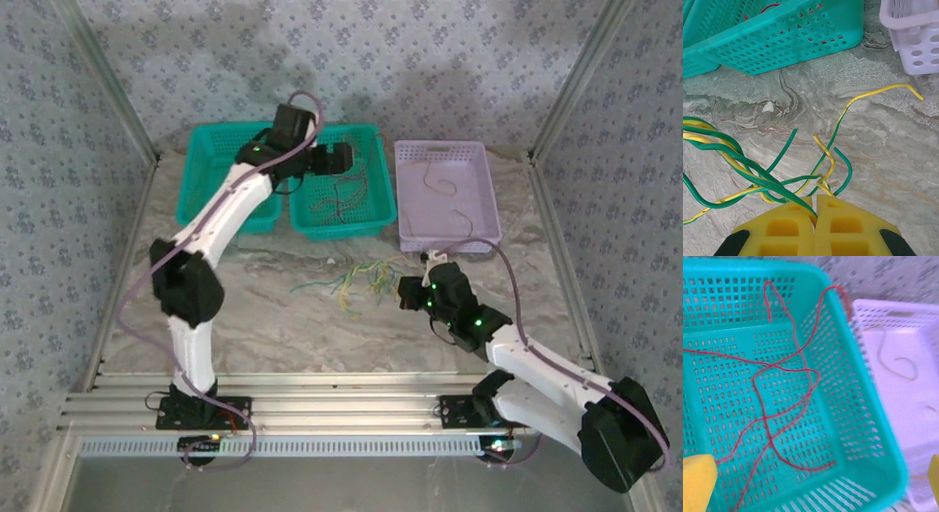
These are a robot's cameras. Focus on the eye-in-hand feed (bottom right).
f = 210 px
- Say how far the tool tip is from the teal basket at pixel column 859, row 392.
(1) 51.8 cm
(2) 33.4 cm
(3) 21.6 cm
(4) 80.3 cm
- (3) 21.6 cm
